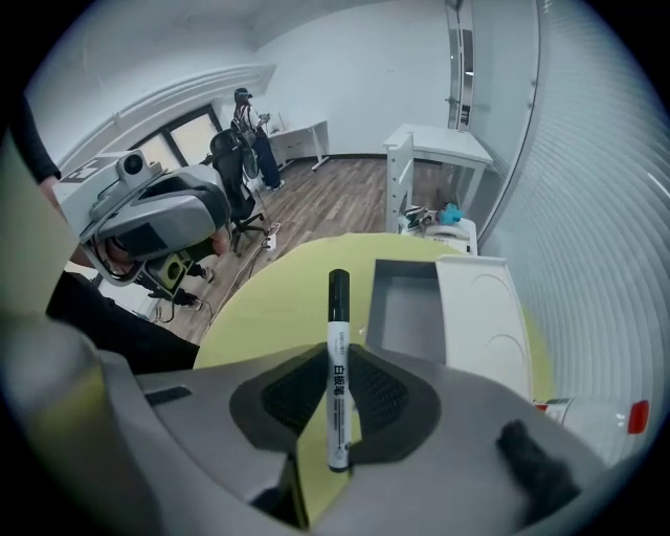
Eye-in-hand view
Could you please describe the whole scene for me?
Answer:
In the foreground, a gripper holds a black-capped whiteboard marker above a round yellow-green surface, where an open box with a grey interior and a white lid sits. Another handheld device is visible on the left, and a person in a dark cap stands in the background. The room has white walls, a wood-look floor, white tables and a black office chair.
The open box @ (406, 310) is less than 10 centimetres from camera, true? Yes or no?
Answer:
no
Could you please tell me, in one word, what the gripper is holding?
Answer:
Marker.
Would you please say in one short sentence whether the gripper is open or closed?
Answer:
The gripper is closed on an object.
